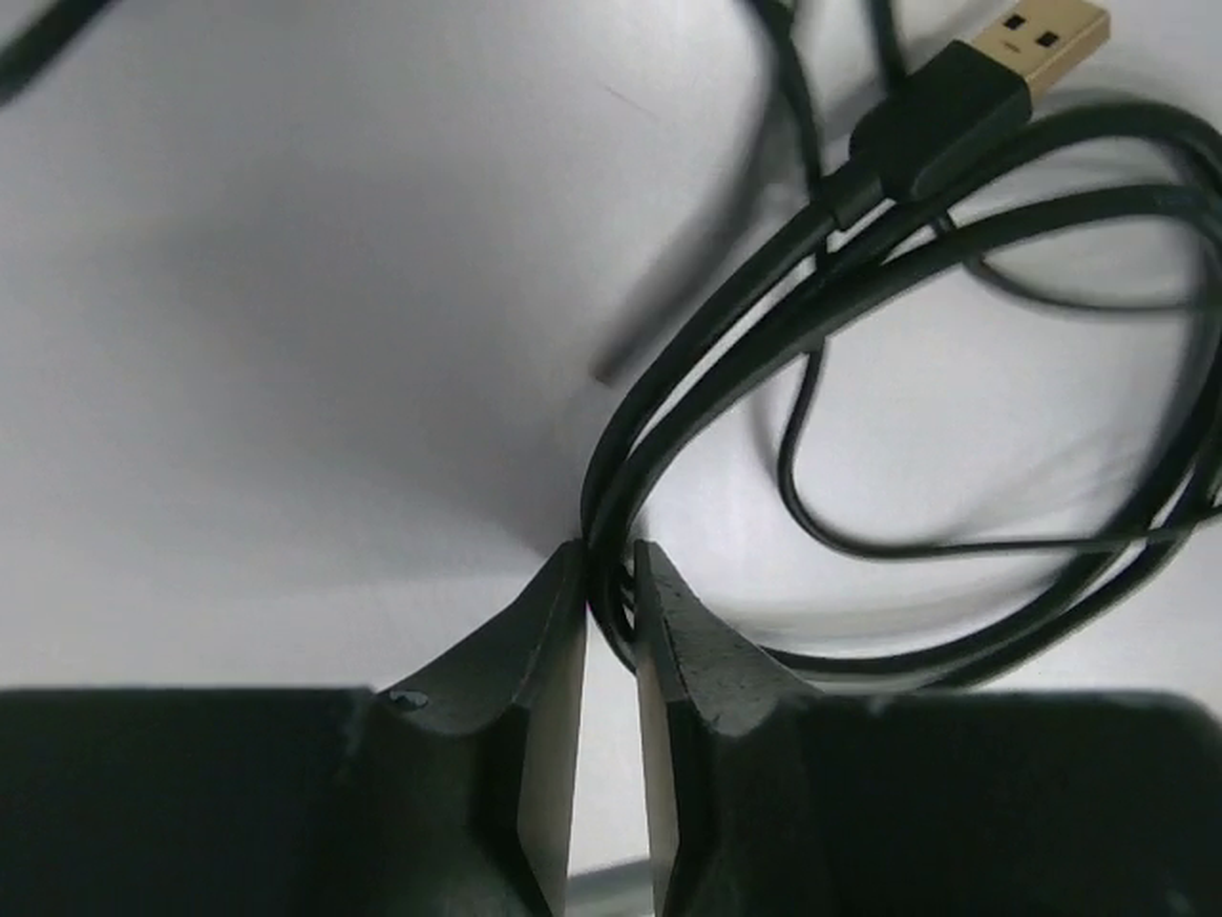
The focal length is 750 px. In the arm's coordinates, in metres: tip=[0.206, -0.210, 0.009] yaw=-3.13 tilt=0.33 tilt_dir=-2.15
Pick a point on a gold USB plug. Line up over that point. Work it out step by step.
Gold USB plug: pixel (1032, 39)
Where the gripper would land: (607, 556)
Gap right in the image ≈ 0.058 m
Gap up in the image ≈ 0.090 m
Image right, in the arm's axes = (cos(yaw), sin(yaw)) = (cos(-3.13), sin(-3.13)) = (-1.000, -0.012)
Image up, in the arm's axes = (-sin(yaw), cos(yaw)) = (0.012, -1.000)
Move = gap right · image right + gap up · image up = 0.058 · (-1.000, -0.012) + 0.090 · (0.012, -1.000) = (-0.057, -0.091) m
New position = tip + move = (0.206, -0.210) + (-0.057, -0.091) = (0.149, -0.301) m
Length of the move = √((-0.057)² + (-0.091)²) = 0.107 m
Lined up before the move (within 0.02 m)? 0.107 ≥ 0.02, so no
